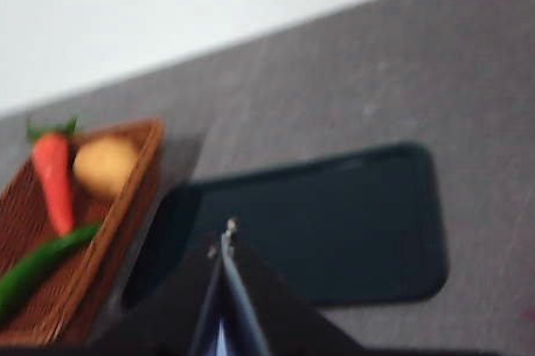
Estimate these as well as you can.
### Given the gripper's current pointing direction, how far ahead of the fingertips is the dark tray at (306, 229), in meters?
Approximately 0.280m.

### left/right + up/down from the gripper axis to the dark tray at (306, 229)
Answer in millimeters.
Right by 70mm; down by 153mm.

